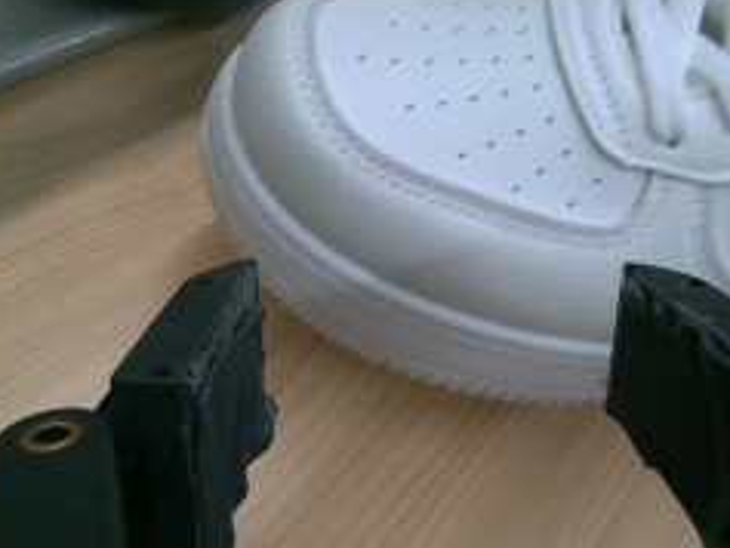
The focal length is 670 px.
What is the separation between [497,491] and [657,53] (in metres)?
0.13

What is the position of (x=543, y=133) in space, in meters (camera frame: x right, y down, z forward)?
(0.043, -0.034, 0.163)

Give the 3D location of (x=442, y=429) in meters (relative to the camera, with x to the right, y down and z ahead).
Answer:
(0.023, 0.047, 0.200)

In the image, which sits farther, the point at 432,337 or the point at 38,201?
the point at 38,201

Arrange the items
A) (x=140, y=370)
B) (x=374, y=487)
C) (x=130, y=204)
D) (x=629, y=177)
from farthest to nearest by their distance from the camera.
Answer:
1. (x=130, y=204)
2. (x=374, y=487)
3. (x=629, y=177)
4. (x=140, y=370)

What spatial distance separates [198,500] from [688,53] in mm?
159

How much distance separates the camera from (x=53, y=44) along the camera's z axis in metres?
0.22

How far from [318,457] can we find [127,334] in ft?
0.21

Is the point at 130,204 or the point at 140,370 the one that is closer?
the point at 140,370

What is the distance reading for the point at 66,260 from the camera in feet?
0.63

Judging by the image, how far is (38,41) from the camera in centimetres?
22.1

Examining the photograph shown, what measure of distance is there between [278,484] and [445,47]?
122mm

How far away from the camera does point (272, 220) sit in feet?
0.53

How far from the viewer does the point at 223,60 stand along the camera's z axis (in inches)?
9.86

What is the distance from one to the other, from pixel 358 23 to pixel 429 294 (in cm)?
7.2

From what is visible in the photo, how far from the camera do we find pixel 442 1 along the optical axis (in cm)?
18.0

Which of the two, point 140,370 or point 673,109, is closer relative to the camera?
point 140,370

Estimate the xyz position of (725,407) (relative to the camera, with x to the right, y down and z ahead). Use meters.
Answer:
(0.042, 0.016, 0.077)

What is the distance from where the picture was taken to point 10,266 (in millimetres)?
186

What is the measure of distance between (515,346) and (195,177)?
11.9cm

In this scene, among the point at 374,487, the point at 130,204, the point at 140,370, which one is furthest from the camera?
the point at 130,204

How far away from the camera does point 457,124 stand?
6.35 inches

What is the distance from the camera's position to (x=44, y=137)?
211mm
